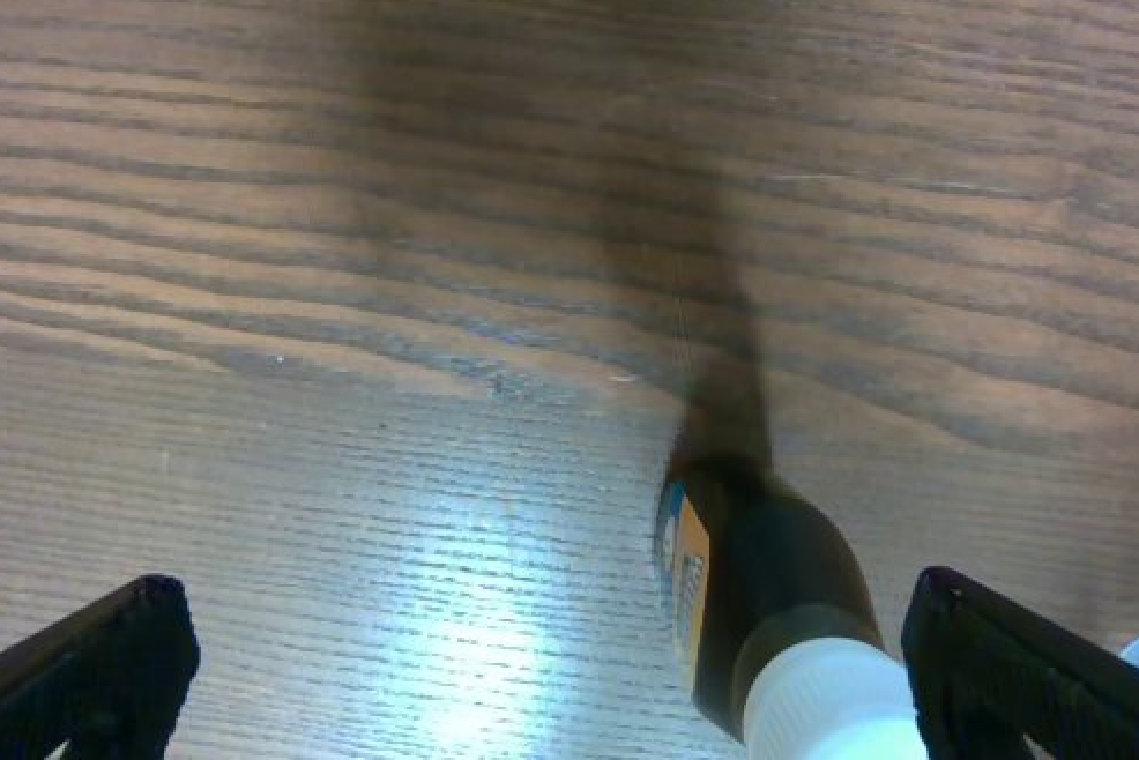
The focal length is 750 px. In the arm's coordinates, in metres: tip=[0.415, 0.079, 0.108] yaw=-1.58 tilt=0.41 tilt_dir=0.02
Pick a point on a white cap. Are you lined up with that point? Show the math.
White cap: at (830, 703)
Where the gripper would land: (532, 444)
Gap right in the image ≈ 0.044 m
Gap up in the image ≈ -0.019 m
Image right, in the arm's axes = (cos(yaw), sin(yaw)) = (cos(-1.58), sin(-1.58)) = (-0.009, -1.000)
Image up, in the arm's axes = (-sin(yaw), cos(yaw)) = (1.000, -0.009)
Move = gap right × image right + gap up × image up = 0.044 × (-0.009, -1.000) + (-0.019) × (1.000, -0.009) = (-0.019, -0.044) m
Goal = tip + move = (0.415, 0.079) + (-0.019, -0.044) = (0.396, 0.035) m
Distance to move = √((-0.019)² + (-0.044)²) = 0.048 m
Lined up (within 0.02 m)? 0.048 ≥ 0.02, so no
